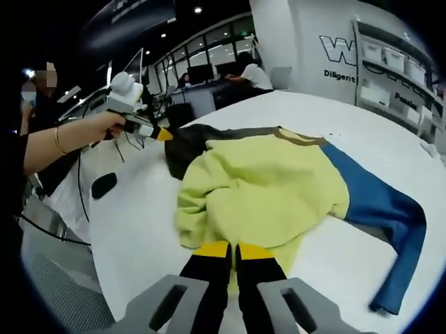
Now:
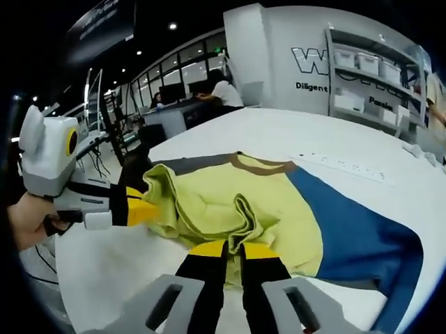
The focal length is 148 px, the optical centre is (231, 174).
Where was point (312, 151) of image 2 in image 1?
[340, 132]
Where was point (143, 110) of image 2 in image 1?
[170, 90]
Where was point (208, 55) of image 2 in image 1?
[235, 38]
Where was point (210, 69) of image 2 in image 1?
[237, 51]
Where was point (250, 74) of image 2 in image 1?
[278, 59]
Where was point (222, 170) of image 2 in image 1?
[266, 139]
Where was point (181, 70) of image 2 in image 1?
[208, 52]
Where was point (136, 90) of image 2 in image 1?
[161, 71]
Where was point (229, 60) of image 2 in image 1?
[258, 44]
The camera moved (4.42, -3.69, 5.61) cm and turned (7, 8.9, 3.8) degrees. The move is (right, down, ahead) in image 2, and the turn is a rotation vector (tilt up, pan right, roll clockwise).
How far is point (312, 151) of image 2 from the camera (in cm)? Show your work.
Match in image 1: (340, 132)
Lens distortion: too large to triangulate
Estimated depth ≈ 33.3 cm
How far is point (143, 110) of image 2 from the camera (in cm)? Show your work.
Match in image 1: (170, 90)
Lens distortion: too large to triangulate
Estimated depth ≈ 252.5 cm
